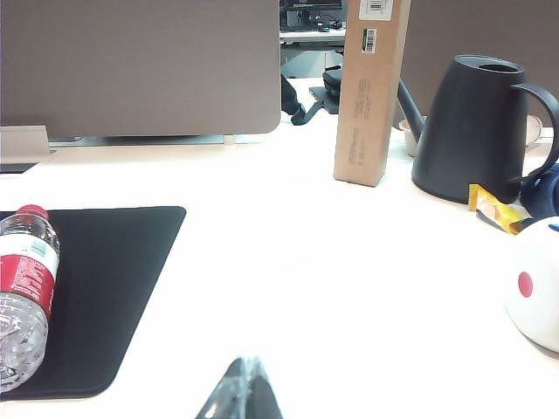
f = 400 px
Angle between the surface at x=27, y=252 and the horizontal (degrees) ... 31°
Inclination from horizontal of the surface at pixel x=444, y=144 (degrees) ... 84°
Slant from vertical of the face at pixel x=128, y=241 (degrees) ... 89°
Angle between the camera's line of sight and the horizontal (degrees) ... 27°
